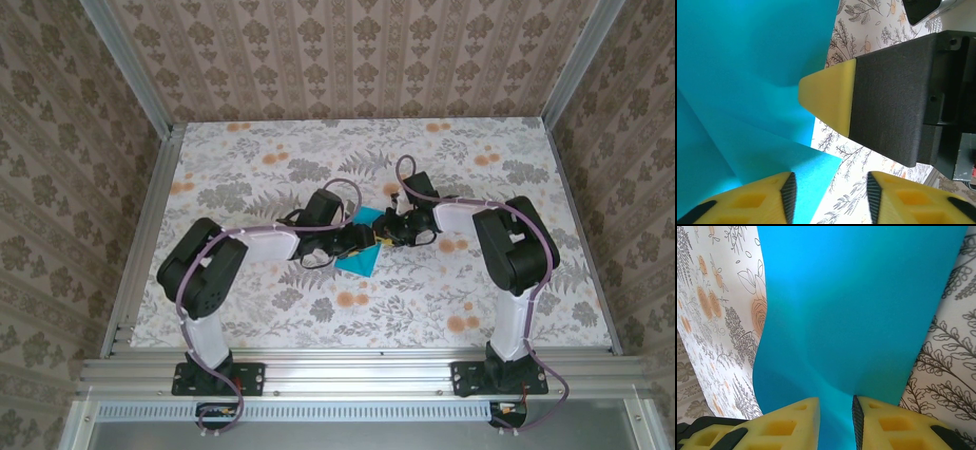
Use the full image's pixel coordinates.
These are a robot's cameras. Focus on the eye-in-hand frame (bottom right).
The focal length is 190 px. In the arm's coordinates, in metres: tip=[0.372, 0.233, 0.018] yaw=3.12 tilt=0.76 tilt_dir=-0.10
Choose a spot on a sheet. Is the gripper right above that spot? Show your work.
Sheet: pixel (859, 297)
Spot straight below the gripper: (845, 399)
Offset right in the picture: about 0.008 m
Offset up in the picture: about 0.052 m
Picture right, in the arm's axes = (cos(yaw), sin(yaw)) = (cos(3.12), sin(3.12)) = (-1.000, 0.022)
Picture up, in the arm's axes = (-sin(yaw), cos(yaw)) = (-0.022, -1.000)
Move = offset right * picture right + offset up * picture up = 0.008 * (-1.000, 0.022) + 0.052 * (-0.022, -1.000) = (-0.009, -0.052) m
Goal = tip + move = (0.372, 0.233) + (-0.009, -0.052) = (0.363, 0.181) m
Length of the move = sqrt((-0.009)^2 + (-0.052)^2) = 0.053 m
Lined up (within 0.02 m)? 0.053 >= 0.02, so no
